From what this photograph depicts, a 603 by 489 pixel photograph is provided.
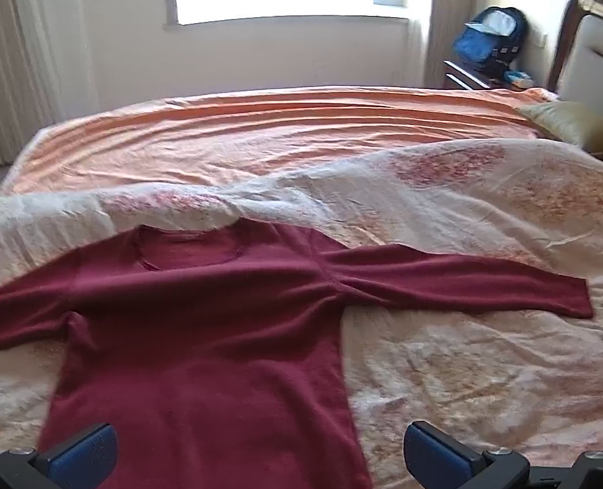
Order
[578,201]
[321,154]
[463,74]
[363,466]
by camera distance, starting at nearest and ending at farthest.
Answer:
[363,466] < [578,201] < [321,154] < [463,74]

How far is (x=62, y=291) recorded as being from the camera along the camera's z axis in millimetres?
581

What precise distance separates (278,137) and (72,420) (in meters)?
0.998

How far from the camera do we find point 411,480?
0.422 m

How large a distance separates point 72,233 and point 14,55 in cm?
207.8

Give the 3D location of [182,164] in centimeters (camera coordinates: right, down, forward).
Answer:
(-31.3, -22.1, 115.6)

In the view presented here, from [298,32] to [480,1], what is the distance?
1164 mm

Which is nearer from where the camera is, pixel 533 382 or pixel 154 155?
pixel 533 382

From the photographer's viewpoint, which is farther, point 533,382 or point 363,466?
point 533,382

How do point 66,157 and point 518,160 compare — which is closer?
point 518,160

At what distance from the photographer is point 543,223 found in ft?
2.478

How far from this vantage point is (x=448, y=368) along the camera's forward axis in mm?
538

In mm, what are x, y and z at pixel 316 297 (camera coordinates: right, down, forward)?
(20, 72, 611)

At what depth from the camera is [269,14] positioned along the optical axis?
243.3cm

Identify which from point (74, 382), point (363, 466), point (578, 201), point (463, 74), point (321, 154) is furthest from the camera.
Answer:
point (463, 74)

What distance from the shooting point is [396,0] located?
2828mm

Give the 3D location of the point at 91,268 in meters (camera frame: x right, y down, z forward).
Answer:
(-0.324, 0.029, 0.640)

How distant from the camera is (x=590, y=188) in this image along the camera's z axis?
2.549 ft

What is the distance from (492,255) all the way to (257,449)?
0.504 meters

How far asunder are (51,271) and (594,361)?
839 millimetres

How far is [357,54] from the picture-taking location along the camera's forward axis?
8.701ft

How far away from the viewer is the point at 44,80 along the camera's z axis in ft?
6.983

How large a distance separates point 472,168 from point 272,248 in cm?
46.2
